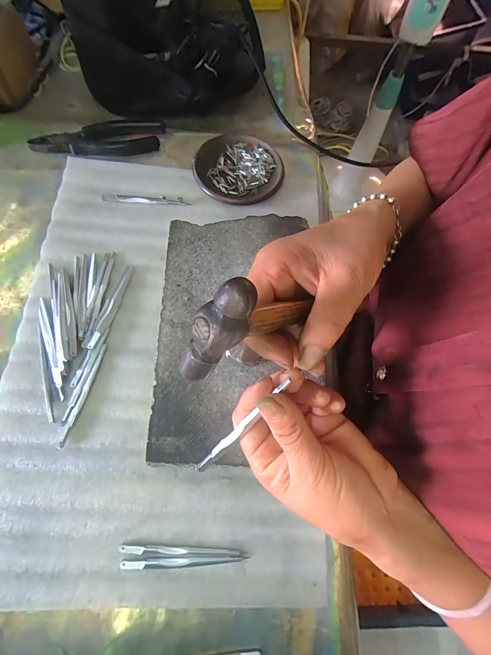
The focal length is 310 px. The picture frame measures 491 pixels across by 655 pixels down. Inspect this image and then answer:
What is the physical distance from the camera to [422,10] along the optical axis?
0.560 metres

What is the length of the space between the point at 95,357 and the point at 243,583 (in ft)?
0.816

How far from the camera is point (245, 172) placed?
40.3cm

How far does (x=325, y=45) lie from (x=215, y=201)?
1140 millimetres

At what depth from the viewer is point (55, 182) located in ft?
1.269

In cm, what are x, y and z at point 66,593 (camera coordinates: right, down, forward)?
(-14.9, 22.1, 25.4)

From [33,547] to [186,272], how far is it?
0.275m

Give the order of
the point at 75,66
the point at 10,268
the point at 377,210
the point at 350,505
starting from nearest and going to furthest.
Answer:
the point at 350,505 → the point at 377,210 → the point at 10,268 → the point at 75,66

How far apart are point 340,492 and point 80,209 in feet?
1.321

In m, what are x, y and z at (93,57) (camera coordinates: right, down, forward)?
(-0.200, -0.355, 0.403)

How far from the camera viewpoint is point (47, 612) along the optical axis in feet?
0.822

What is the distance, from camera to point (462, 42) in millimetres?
1107

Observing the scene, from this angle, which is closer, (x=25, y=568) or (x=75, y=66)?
(x=25, y=568)

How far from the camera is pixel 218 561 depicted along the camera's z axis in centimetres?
27.0

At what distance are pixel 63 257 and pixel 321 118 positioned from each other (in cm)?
116.3

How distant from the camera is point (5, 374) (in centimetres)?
30.5

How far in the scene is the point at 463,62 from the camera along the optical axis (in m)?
1.140

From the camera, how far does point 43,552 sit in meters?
0.263

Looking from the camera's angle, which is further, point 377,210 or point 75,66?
point 75,66

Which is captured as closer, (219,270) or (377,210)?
(377,210)

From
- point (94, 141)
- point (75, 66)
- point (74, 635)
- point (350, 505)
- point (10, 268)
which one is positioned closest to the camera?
point (350, 505)

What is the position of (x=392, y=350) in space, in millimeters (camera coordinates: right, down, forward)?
(114, 18, 239)

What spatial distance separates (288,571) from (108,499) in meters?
0.173
